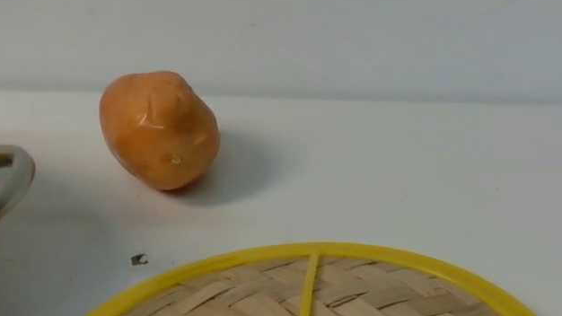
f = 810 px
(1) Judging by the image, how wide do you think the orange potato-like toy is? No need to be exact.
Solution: 3 inches
